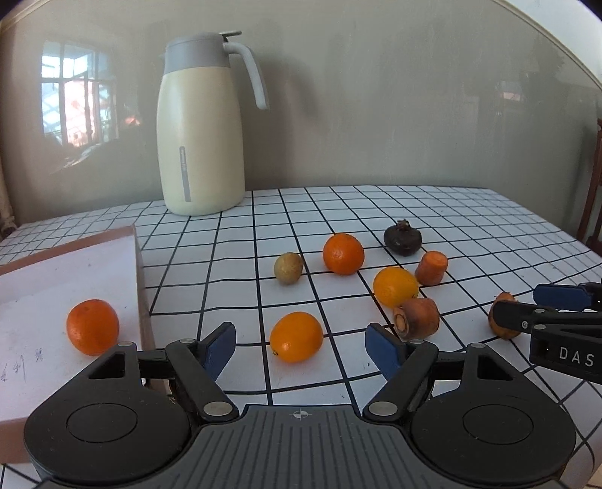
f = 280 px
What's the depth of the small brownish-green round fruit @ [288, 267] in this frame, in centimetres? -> 24.2 centimetres
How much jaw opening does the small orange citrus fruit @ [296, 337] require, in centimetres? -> 3.1 centimetres
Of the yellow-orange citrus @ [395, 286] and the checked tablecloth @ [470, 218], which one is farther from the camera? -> the checked tablecloth
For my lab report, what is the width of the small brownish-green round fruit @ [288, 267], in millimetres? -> 26 millimetres
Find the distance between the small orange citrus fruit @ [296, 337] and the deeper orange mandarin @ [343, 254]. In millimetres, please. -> 108 millimetres
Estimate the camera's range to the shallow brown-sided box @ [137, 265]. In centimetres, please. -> 20.2 centimetres
